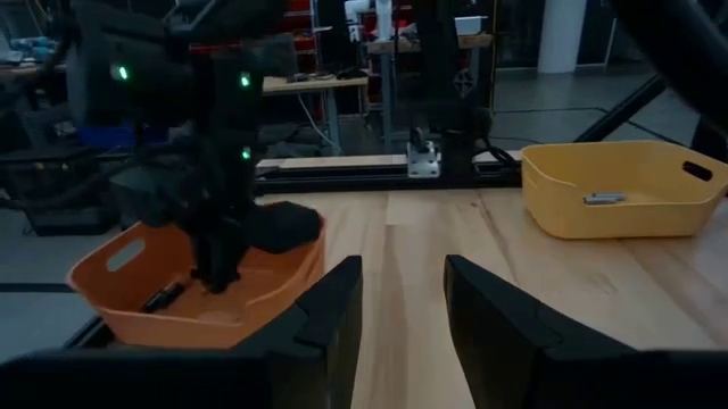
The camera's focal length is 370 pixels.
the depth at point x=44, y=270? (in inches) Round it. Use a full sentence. Point x=44, y=270 lies at roughly 79 inches from the camera.
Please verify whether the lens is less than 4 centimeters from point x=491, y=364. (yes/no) no
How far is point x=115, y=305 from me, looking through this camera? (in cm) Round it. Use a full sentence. Point x=115, y=305 appears at a camera distance of 33 centimeters.
